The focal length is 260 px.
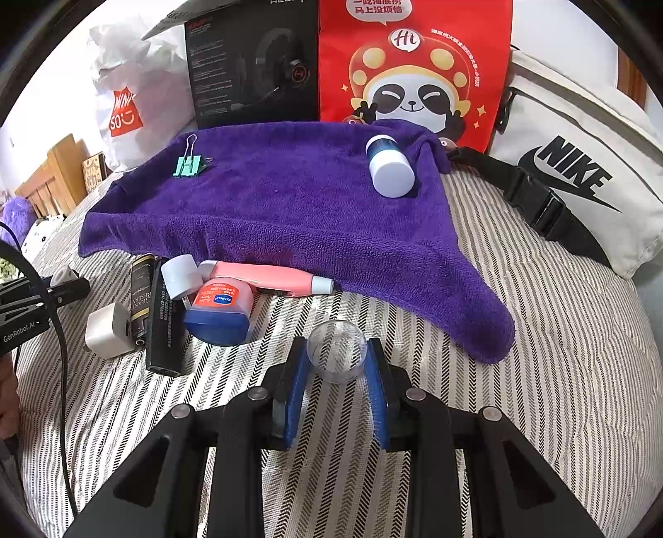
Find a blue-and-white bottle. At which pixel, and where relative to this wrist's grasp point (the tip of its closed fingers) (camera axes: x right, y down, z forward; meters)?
(389, 164), offset (0.041, -0.130, 0.056)

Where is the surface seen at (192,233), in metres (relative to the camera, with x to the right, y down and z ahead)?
(-0.091, -0.030, 0.140)

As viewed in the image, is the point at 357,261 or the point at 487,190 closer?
the point at 357,261

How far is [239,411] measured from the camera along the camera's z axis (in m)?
0.065

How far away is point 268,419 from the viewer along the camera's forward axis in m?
0.069

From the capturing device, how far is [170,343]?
114 mm

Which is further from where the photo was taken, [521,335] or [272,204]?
[272,204]

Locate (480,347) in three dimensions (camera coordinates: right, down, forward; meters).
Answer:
(0.075, 0.035, 0.115)

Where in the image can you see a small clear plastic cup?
[335, 351]

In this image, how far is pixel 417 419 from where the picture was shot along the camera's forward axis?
0.215 ft

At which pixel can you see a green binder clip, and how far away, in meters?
[187,164], 0.244 meters

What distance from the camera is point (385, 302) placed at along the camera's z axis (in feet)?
0.473

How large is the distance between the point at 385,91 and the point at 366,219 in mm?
186

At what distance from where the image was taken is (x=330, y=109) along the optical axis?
0.270 m

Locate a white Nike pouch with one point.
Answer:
(580, 164)

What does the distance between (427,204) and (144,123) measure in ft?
1.364

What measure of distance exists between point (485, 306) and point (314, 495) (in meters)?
0.120

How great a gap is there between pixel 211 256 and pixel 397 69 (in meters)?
0.281

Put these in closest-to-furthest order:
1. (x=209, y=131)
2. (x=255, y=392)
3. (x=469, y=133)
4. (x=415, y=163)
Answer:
(x=255, y=392) → (x=415, y=163) → (x=469, y=133) → (x=209, y=131)

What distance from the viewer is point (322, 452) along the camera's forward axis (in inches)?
3.68

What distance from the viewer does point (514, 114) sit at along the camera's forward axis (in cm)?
20.6
